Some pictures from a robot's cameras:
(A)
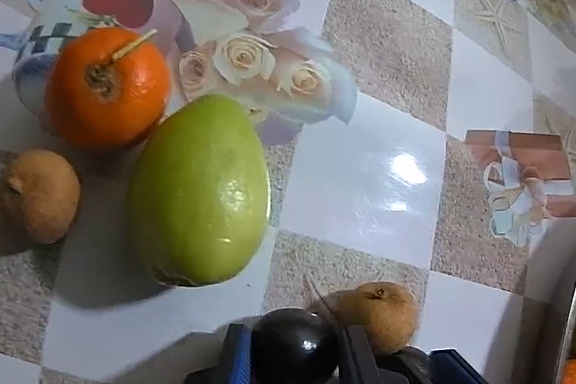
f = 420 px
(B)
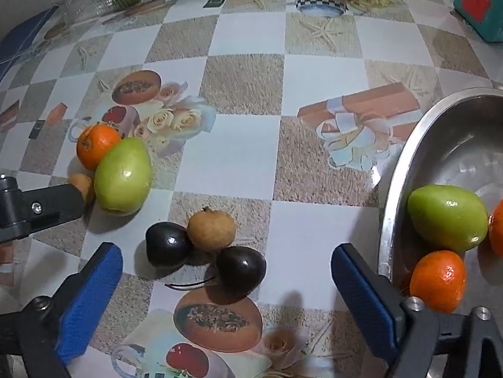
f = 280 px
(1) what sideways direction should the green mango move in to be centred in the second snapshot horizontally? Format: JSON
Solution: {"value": "left"}
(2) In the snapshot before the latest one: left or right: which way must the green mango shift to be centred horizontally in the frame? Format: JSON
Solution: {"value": "right"}
